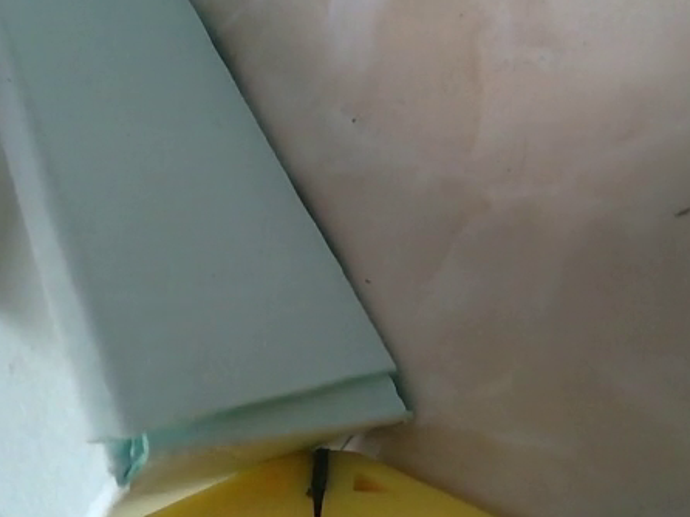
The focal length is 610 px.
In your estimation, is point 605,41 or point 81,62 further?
point 81,62

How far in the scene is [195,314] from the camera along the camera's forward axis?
0.074 meters

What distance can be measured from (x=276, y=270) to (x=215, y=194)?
0.015 metres

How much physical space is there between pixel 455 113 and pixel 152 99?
0.154 feet

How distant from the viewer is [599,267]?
0.065 metres

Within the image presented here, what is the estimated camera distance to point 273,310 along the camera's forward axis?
0.264 ft

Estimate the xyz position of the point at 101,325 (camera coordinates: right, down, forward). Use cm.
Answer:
(-2.7, 0.8, 6.7)

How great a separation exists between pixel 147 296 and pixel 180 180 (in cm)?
2.1

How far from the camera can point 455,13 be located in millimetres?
76

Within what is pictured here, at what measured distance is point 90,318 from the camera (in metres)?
0.067

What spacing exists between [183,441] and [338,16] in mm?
65

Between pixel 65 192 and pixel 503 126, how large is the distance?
0.178 feet

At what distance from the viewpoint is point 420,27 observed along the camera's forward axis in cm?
8.0

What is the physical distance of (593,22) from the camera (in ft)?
0.208

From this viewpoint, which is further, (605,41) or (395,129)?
(395,129)

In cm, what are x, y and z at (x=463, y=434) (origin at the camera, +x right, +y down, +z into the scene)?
(1.5, 2.3, 8.0)

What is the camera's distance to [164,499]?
8.0cm

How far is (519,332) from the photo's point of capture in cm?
7.3

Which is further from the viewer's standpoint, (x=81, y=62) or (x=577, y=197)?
(x=81, y=62)

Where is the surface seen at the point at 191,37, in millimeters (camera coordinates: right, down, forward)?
(-28, -40, 109)

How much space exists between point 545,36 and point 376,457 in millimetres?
63
